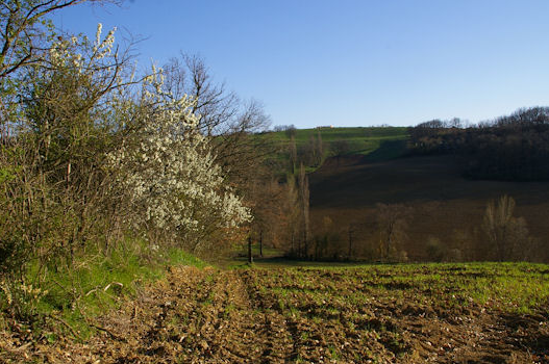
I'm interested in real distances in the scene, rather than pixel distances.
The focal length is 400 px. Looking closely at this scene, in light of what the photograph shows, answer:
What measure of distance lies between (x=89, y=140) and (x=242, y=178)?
635 inches

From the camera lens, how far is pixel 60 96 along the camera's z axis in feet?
21.0

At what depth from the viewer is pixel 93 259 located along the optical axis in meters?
6.57

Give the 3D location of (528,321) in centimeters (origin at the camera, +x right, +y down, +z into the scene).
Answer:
(464, 257, 741)

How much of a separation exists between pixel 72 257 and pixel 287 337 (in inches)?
136

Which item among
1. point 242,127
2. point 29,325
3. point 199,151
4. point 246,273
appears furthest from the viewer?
point 242,127

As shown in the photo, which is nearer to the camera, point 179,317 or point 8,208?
point 8,208

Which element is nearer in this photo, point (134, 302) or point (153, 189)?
point (134, 302)

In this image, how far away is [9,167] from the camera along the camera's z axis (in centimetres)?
446

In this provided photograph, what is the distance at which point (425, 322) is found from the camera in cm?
704

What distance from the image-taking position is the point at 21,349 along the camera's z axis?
4012mm

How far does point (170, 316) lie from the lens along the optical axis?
6.45 m

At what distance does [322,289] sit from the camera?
9.85 meters

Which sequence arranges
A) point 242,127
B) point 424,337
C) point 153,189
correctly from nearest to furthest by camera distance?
1. point 424,337
2. point 153,189
3. point 242,127

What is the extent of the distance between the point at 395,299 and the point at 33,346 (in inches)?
281

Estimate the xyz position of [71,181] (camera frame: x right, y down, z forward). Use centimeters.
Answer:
(-363, -1, 697)

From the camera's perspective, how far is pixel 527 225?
4374 centimetres

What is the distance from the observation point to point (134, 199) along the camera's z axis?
29.7 ft

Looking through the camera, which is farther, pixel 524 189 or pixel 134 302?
pixel 524 189

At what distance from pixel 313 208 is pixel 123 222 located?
53182 mm

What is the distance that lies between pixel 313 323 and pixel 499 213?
1451 inches

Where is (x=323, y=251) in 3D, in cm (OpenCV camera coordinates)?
(538, 767, 4406)

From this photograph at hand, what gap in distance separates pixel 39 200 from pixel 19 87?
5.46 ft
